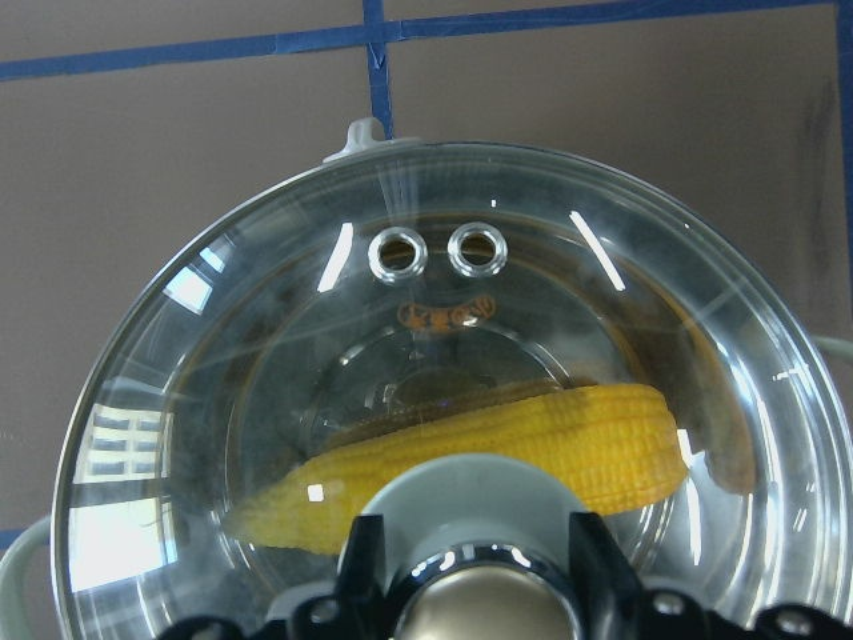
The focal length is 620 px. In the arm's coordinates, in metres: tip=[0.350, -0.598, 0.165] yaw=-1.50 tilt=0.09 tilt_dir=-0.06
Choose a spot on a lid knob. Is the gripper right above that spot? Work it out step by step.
Lid knob: pixel (472, 611)
Going straight down, the gripper lands at: (476, 547)
Gap right in the image ~ -0.003 m
Gap up in the image ~ -0.001 m
Image right, in the arm's axes = (cos(yaw), sin(yaw)) = (cos(-1.50), sin(-1.50)) = (0.071, -0.997)
Image up, in the arm's axes = (-sin(yaw), cos(yaw)) = (0.997, 0.071)
Move = gap right * image right + gap up * image up = -0.003 * (0.071, -0.997) + (-0.001) * (0.997, 0.071) = (-0.001, 0.003) m
Target = tip + move = (0.350, -0.598) + (-0.001, 0.003) = (0.349, -0.595) m
Distance to move = sqrt((-0.001)**2 + 0.003**2) = 0.003 m
Lined up (within 0.02 m)? 0.003 < 0.02, so yes
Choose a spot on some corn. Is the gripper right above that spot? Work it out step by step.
Corn: pixel (532, 439)
Going straight down, the gripper lands at: (476, 547)
Gap right in the image ~ 0.028 m
Gap up in the image ~ 0.014 m
Image right, in the arm's axes = (cos(yaw), sin(yaw)) = (cos(-1.50), sin(-1.50)) = (0.071, -0.997)
Image up, in the arm's axes = (-sin(yaw), cos(yaw)) = (0.997, 0.071)
Move = gap right * image right + gap up * image up = 0.028 * (0.071, -0.997) + 0.014 * (0.997, 0.071) = (0.016, -0.027) m
Target = tip + move = (0.350, -0.598) + (0.016, -0.027) = (0.366, -0.625) m
Distance to move = sqrt(0.016**2 + (-0.027)**2) = 0.031 m
Lined up (within 0.02 m)? 0.031 >= 0.02, so no
